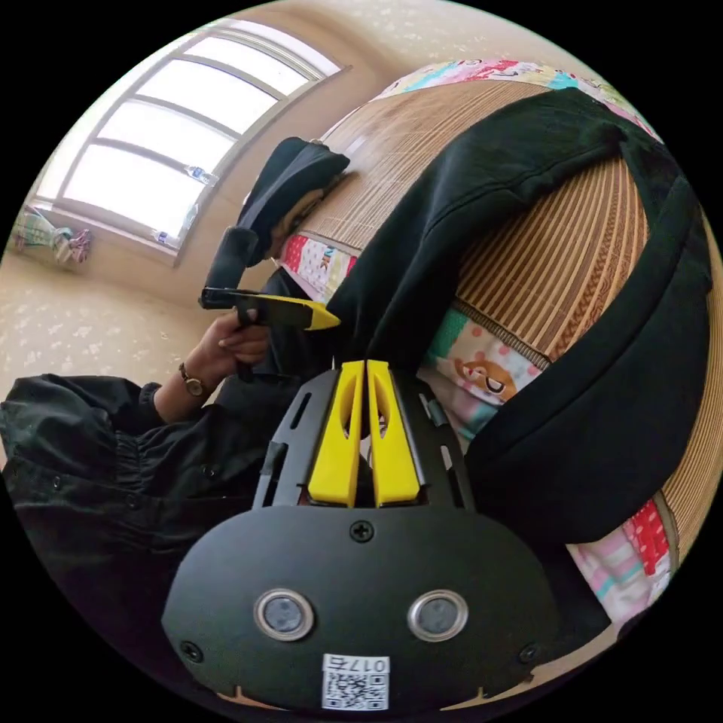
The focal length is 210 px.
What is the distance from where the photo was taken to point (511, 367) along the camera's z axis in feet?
0.431

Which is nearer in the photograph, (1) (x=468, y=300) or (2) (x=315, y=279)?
(1) (x=468, y=300)

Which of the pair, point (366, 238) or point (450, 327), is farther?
point (366, 238)

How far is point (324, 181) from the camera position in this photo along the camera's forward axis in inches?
13.35

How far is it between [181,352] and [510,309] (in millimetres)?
1425

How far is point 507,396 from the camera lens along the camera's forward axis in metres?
0.133

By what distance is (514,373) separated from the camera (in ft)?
0.427

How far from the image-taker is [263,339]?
22.9 centimetres

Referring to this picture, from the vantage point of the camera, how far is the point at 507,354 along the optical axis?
134 mm

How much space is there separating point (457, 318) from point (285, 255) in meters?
0.435

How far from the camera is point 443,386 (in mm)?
174

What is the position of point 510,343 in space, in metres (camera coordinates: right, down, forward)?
(0.112, -0.019, 0.132)

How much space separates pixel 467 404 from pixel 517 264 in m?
0.124

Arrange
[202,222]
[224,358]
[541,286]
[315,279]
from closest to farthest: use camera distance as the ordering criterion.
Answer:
[541,286] → [224,358] → [315,279] → [202,222]

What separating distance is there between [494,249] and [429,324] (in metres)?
0.093

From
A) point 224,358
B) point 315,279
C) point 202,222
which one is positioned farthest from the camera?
point 202,222

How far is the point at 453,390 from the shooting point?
0.168 meters

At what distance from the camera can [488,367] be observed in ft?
0.476

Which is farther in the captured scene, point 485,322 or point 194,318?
point 194,318

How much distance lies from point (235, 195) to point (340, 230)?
52.60 inches

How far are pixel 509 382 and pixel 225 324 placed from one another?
280 mm

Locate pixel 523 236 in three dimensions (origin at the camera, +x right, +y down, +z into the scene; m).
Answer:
(0.143, -0.115, 0.128)

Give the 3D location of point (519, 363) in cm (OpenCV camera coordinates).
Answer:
(11.7, -0.4, 12.7)
